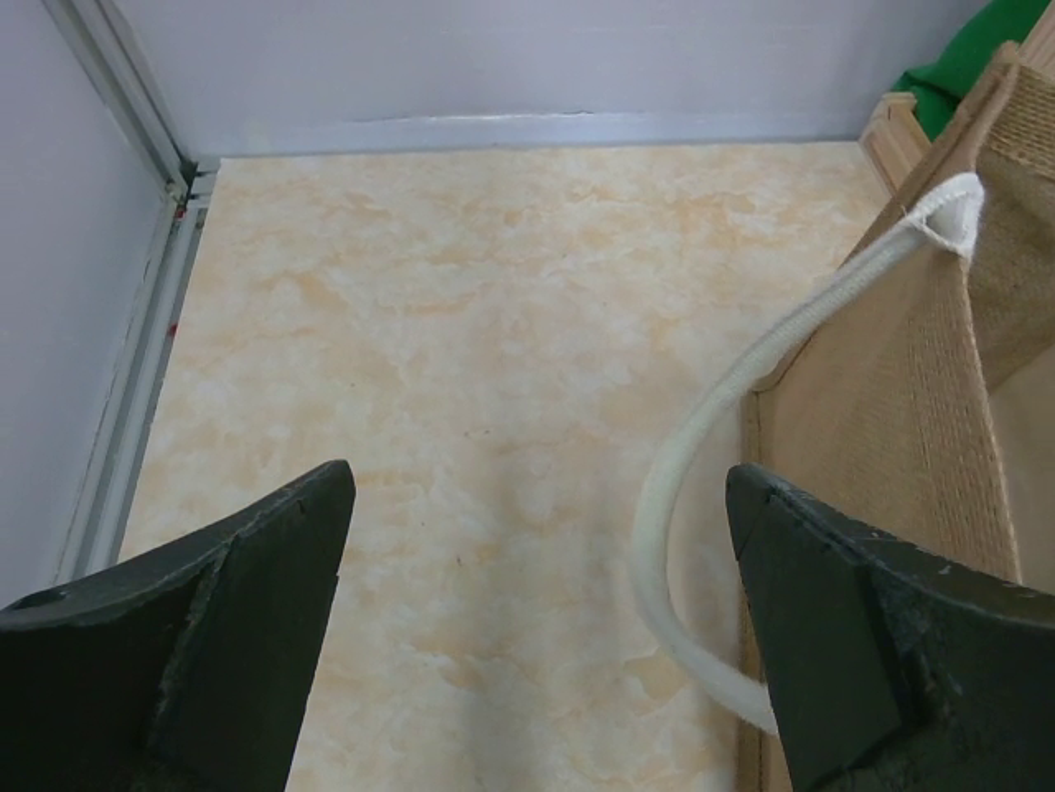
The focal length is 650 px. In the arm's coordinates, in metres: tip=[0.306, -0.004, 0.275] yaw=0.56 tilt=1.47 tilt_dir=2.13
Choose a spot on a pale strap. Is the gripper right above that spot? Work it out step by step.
Pale strap: pixel (925, 223)
Going straight down, the gripper lands at: (538, 689)
Gap right in the image: about 0.123 m
Gap up in the image: about 0.092 m
Image right, in the arm's axes = (cos(yaw), sin(yaw)) = (cos(0.56), sin(0.56)) = (0.847, 0.531)
Image up, in the arm's axes = (-sin(yaw), cos(yaw)) = (-0.531, 0.847)
Move = gap right * image right + gap up * image up = 0.123 * (0.847, 0.531) + 0.092 * (-0.531, 0.847) = (0.055, 0.143) m
New position = tip + move = (0.306, -0.004) + (0.055, 0.143) = (0.361, 0.139) m
Distance to move = sqrt(0.055^2 + 0.143^2) = 0.153 m
Lined up (within 0.02 m)? 0.153 >= 0.02, so no
